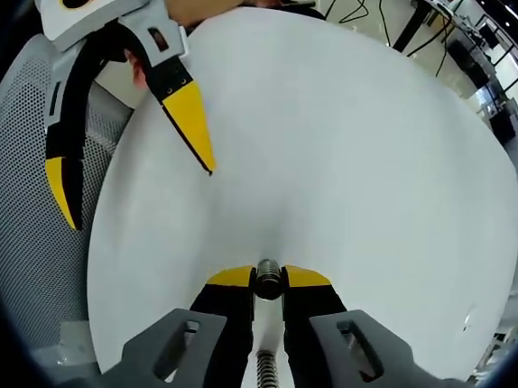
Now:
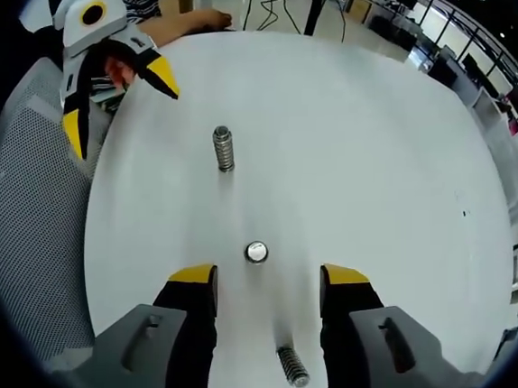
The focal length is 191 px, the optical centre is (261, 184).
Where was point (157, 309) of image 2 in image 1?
on the gripper
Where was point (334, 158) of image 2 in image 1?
[391, 279]
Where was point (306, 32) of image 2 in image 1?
[396, 45]
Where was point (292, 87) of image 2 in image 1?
[387, 149]
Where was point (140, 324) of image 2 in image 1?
on the gripper
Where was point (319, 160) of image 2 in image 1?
[376, 281]
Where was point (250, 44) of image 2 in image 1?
[343, 48]
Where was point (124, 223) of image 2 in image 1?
[130, 281]
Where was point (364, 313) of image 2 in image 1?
on the gripper
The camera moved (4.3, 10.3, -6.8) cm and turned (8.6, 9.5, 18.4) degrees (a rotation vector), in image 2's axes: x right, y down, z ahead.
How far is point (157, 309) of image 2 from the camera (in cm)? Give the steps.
Match in image 1: it moves with the camera, so can't triangulate
Depth ≈ 5.7 cm
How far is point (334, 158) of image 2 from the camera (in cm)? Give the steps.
Match in image 1: (391, 279)
Lens distortion: too large to triangulate
Depth ≈ 21.3 cm
